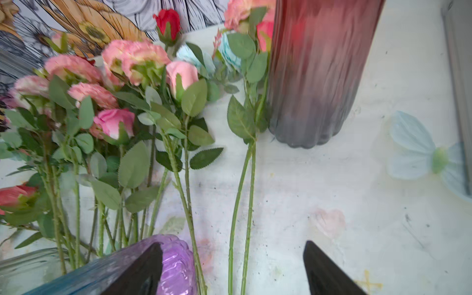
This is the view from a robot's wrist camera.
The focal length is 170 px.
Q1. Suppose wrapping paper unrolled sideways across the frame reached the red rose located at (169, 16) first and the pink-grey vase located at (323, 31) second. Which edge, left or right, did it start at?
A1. Left.

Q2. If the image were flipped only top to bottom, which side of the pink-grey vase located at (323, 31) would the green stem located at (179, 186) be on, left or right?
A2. Left.

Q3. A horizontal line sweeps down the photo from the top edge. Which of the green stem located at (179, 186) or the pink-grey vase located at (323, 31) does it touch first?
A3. The pink-grey vase.

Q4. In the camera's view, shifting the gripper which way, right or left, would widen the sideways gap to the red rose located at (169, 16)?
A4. Right.

